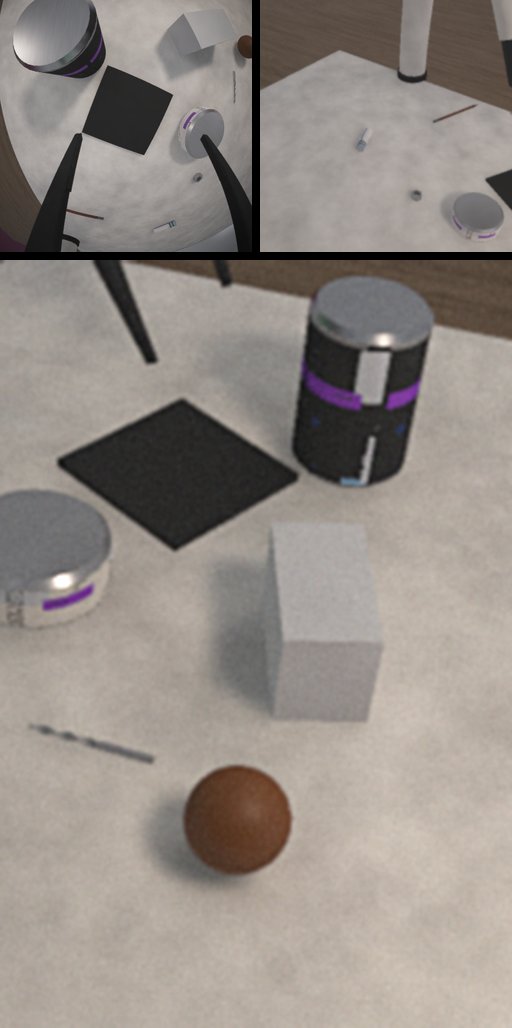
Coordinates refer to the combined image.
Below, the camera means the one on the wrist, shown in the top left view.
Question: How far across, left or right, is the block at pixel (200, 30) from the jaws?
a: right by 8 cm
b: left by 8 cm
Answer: a

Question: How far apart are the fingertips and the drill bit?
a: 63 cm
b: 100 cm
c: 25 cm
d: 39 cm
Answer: c

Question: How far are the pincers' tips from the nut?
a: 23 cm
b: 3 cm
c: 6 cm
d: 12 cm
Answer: a

